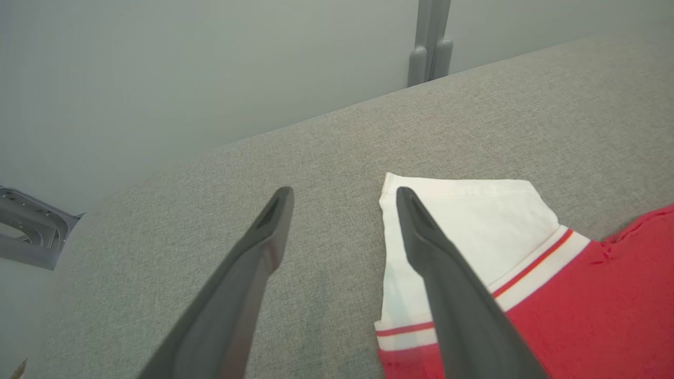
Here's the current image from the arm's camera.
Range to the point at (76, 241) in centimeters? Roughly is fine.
About 28 centimeters.

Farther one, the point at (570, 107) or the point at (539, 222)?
The point at (570, 107).

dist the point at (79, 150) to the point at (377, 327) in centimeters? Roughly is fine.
About 70 centimeters.

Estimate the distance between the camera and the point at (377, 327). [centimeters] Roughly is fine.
About 18 centimeters.

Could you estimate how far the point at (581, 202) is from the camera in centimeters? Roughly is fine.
About 20 centimeters.

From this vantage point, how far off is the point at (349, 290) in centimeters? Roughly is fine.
About 19 centimeters.

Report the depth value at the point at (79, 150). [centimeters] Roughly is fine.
About 53 centimeters.

